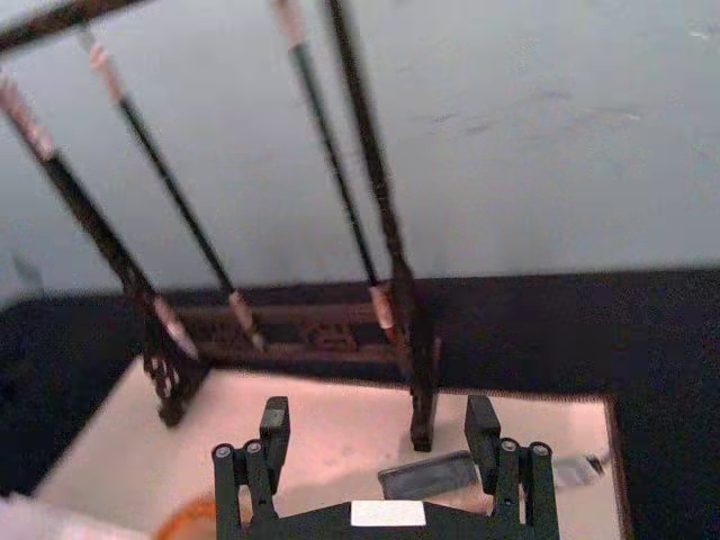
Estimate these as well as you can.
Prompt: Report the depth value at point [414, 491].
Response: Close to 0.27 meters.

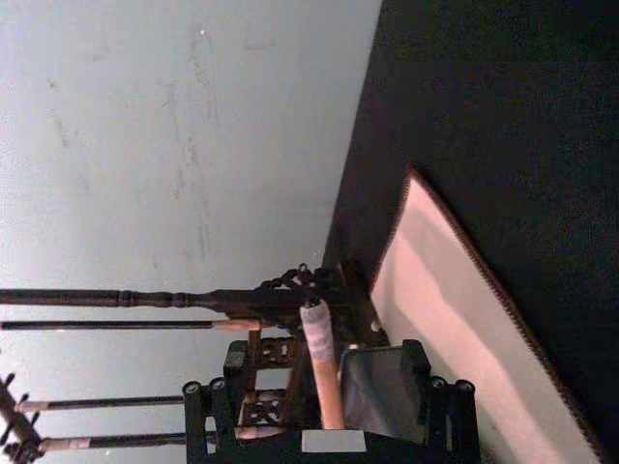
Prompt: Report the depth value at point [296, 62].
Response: Close to 0.35 meters.

